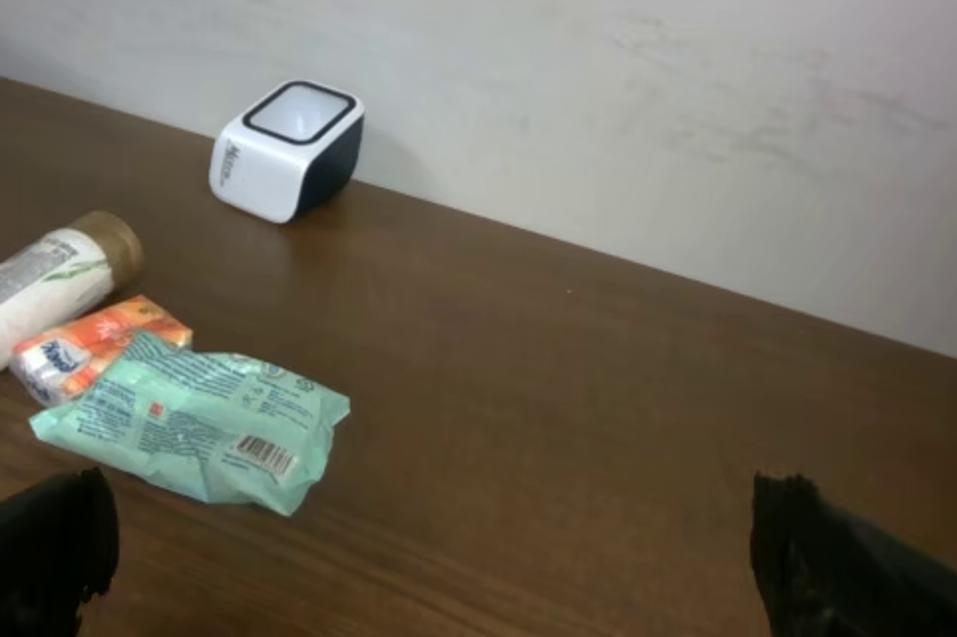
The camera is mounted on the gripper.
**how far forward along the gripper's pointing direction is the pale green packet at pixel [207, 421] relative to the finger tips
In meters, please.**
0.164 m along the approach axis.

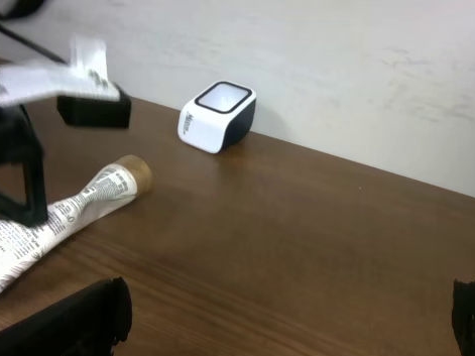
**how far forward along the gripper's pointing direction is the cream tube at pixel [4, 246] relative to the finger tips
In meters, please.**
0.146 m along the approach axis.

